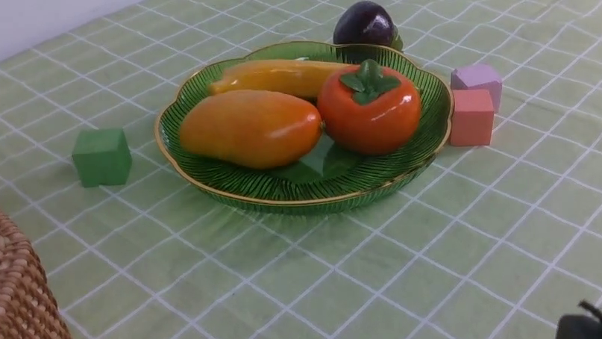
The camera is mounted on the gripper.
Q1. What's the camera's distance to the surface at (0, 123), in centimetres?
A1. approx. 67.8 centimetres

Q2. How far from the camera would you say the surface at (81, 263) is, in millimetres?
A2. approx. 503 millimetres

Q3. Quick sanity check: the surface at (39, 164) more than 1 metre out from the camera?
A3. no

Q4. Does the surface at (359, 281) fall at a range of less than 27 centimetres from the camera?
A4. no

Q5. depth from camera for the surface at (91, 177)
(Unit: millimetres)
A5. approx. 574 millimetres

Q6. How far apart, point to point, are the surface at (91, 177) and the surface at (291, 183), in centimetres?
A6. approx. 16.8 centimetres

